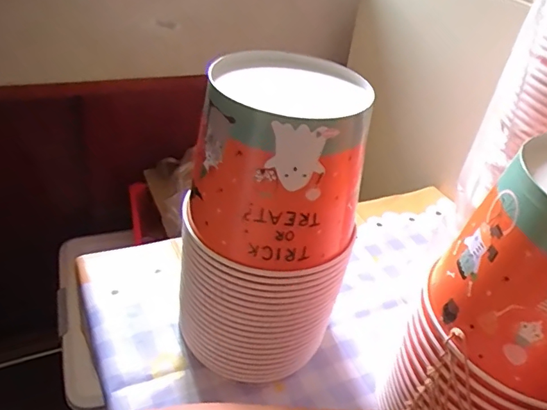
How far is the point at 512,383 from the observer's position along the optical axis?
34.1 centimetres

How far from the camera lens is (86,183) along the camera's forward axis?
1162 mm

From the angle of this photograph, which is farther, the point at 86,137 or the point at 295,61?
the point at 86,137

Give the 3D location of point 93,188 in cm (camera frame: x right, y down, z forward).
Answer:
(-43.5, -4.0, 118.0)

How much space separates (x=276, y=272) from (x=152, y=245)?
259 mm

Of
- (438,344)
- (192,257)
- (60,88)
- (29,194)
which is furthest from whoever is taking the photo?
(29,194)

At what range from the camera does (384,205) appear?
76.2 cm

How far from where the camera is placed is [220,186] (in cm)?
37.7

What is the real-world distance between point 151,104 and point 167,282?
51.0 centimetres

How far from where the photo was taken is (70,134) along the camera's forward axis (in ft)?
3.374

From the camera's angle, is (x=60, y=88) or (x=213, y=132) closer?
(x=213, y=132)

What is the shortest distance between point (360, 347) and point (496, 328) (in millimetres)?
231

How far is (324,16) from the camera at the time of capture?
1.169 meters

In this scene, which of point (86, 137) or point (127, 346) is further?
point (86, 137)

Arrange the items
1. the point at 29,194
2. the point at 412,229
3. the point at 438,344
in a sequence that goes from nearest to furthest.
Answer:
the point at 438,344 → the point at 412,229 → the point at 29,194

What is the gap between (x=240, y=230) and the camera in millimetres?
386

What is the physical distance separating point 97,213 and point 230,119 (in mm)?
977

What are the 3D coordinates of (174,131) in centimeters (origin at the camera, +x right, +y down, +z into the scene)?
(-21.7, -16.0, 106.2)

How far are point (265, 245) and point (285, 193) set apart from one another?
0.050 meters

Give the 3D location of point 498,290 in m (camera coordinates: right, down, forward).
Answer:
(0.152, 0.058, 0.329)

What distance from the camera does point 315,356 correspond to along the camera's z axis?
1.684ft

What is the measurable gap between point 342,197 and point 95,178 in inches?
35.66

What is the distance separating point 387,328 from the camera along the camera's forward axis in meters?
0.578
